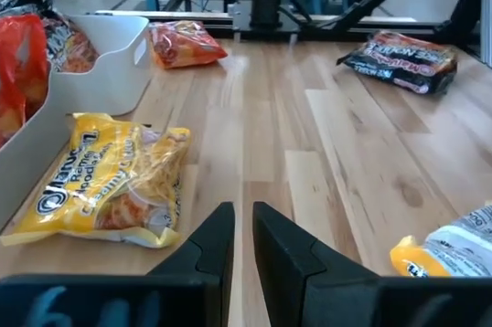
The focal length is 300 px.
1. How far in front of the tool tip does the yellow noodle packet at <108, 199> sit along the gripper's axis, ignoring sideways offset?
Close to 3.6 inches.
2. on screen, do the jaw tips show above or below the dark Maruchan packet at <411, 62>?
The jaw tips appear below the dark Maruchan packet at <411, 62> in the 2D image.
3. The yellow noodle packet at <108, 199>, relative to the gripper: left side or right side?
Easy: left.
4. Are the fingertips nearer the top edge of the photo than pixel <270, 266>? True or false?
True.
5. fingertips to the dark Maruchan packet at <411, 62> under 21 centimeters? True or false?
False.
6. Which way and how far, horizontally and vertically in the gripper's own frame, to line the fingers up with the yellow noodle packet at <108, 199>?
Move 3.5 inches left and 1.5 inches down.
